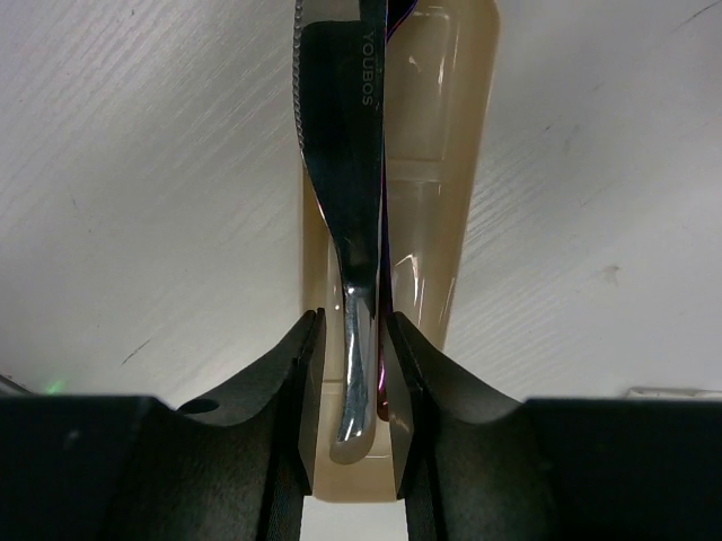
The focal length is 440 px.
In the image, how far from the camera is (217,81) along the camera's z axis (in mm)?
127

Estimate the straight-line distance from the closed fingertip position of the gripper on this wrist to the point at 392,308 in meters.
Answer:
0.015

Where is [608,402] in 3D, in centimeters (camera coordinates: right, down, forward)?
(1.9, 1.0, 3.4)

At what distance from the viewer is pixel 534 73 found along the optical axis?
0.128m

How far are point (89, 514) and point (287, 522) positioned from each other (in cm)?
6.0

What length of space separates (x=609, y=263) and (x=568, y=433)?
0.494 feet

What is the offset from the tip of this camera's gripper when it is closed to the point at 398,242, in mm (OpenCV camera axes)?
(16, -29, 4)

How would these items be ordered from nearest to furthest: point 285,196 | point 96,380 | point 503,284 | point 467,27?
point 467,27 < point 285,196 < point 503,284 < point 96,380

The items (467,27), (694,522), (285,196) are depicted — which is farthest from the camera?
(285,196)

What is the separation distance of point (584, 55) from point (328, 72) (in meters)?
0.077

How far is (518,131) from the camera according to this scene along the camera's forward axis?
136 mm

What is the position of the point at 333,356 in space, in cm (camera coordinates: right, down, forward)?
(-1.2, 3.4, 17.9)

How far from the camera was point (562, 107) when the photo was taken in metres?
0.133

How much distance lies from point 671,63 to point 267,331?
0.159 metres

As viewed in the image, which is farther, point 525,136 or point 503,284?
point 503,284

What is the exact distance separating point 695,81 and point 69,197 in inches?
7.79

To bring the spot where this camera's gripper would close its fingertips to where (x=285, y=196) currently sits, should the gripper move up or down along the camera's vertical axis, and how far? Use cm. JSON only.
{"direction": "up", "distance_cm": 4.3}

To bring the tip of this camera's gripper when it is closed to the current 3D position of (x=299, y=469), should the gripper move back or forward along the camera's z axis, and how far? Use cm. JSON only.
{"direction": "back", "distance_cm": 5.7}

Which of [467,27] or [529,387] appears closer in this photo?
[467,27]

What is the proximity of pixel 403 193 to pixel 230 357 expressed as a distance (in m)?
0.097

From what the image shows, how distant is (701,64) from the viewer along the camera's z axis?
12.8 cm

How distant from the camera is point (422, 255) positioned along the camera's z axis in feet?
0.512

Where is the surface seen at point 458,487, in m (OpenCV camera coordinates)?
(0.012, 0.027, 0.056)

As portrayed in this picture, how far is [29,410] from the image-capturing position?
3.3cm

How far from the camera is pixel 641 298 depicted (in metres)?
0.170

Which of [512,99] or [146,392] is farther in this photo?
[146,392]

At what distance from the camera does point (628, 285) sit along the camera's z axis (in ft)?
0.548
